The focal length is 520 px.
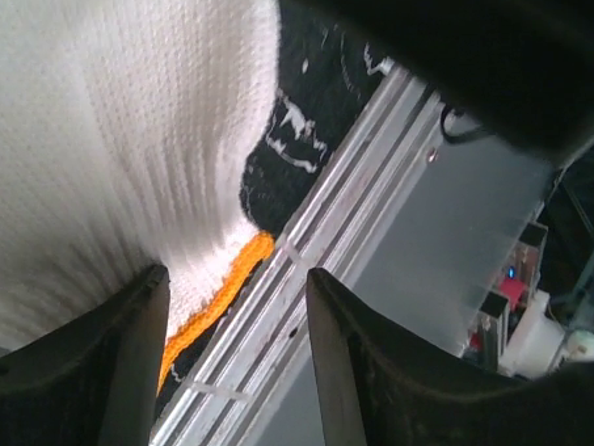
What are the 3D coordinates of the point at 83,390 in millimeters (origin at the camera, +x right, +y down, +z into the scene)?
(-30, 24, 70)

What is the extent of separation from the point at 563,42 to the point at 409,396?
0.062 m

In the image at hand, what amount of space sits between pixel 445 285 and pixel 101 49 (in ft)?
1.435

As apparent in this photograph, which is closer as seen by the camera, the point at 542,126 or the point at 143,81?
the point at 542,126

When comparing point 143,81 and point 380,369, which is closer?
point 380,369

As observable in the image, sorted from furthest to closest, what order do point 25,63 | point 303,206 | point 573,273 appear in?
point 573,273 > point 303,206 > point 25,63

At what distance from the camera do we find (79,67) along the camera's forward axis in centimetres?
10.5

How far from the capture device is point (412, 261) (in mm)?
384

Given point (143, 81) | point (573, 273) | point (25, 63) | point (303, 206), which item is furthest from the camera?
point (573, 273)

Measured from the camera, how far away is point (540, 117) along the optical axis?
3.76 inches

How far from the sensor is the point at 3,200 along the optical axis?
10.0 centimetres

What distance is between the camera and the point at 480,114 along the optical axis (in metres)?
0.101

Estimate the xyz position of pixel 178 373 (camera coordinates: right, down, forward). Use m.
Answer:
(-0.047, 0.060, 0.203)

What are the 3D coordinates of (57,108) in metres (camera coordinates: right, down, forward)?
(-0.051, -0.024, 0.103)

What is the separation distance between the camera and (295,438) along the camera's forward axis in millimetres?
335

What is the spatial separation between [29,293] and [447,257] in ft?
1.298

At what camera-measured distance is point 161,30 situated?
11.7 centimetres

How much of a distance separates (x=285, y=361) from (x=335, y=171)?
108 millimetres

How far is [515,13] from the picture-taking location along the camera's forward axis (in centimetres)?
8.7

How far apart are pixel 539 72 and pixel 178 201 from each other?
89 millimetres

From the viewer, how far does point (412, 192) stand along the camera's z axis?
1.074 ft

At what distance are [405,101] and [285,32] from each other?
116mm
